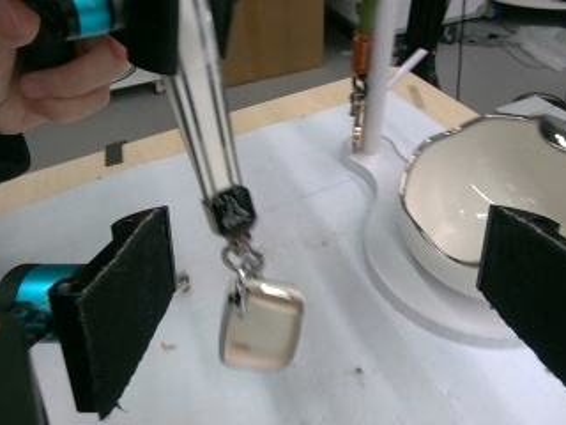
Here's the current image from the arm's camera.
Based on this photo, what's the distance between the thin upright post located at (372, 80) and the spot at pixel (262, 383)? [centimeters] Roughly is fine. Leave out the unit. 26
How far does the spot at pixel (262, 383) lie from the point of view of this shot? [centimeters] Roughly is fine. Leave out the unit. 26
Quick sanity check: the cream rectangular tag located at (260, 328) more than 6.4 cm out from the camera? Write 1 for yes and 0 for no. 1
